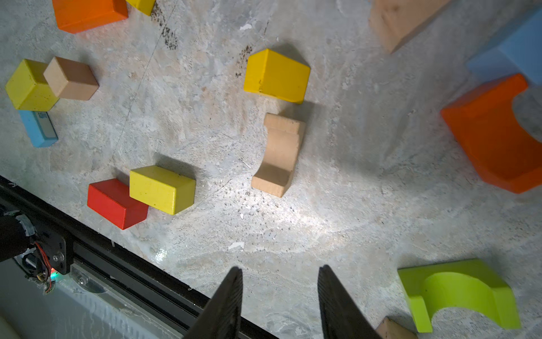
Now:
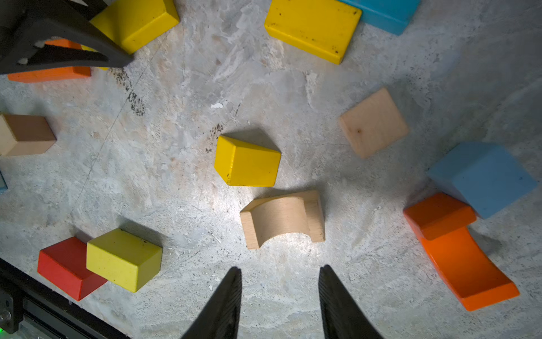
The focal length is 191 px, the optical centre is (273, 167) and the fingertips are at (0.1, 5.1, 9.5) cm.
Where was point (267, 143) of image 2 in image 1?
[296, 58]
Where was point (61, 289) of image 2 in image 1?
[108, 220]
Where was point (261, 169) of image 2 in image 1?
[291, 81]
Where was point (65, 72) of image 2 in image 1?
[106, 13]
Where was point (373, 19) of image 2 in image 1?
out of view
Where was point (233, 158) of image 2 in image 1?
[265, 63]
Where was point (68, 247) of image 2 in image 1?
[112, 184]
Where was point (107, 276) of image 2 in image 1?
[148, 201]
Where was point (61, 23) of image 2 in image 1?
out of view
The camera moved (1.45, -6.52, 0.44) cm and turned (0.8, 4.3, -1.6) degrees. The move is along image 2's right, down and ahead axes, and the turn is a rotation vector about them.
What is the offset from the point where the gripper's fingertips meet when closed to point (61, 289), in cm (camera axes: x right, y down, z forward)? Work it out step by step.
Match in image 1: (108, 220)
Lens distortion: small
With the camera's turn undone = (108, 220) rotated by (-0.8, -4.3, 1.6) degrees = (79, 222)
Disparity in y = 222 - 289 = -67 px
Pixels from centre = 222 - 167 = 55 px
Depth = (focal length * move down - pixels from centre * move ahead) / disparity = (191 * (-6.52) - 55 * 0.44) / (-67) = (-1245.32 - 24.2) / (-67) = -1269.52 / (-67) = 18.9 cm
Right of the camera ≈ -21.2 cm
Down from the camera ≈ 11.2 cm
Offset = (right, down, depth) - fingertips = (-21.2, 11.2, 18.9) - (0.1, 5.1, 9.5) = (-21.3, 6.1, 9.4) cm
Is that point where the fingertips would close? no
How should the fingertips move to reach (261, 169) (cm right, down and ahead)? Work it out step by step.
Match in image 1: (291, 81)
Lens distortion: small
With the camera's turn undone = (291, 81) rotated by (-0.8, -4.3, 1.6) degrees = (279, 85)
Disparity in y = 85 - 169 = -84 px
Pixels from centre = 85 - 167 = -82 px
Depth = (focal length * move down - pixels from centre * move ahead) / disparity = (191 * (-6.52) - (-82) * 0.44) / (-84) = (-1245.32 - (-36.08)) / (-84) = -1209.24 / (-84) = 14.4 cm
Right of the camera = (x - centre x) * depth / focal length = (261 - 273) * 14.4 / 191 = -0.9 cm
Down from the camera = (y - centre y) * depth / focal length = (169 - 167) * 14.4 / 191 = 0.2 cm
Offset = (right, down, depth) - fingertips = (-0.9, 0.2, 14.4) - (0.1, 5.1, 9.5) = (-1.0, -4.9, 4.9) cm
Is that point where the fingertips would close? no
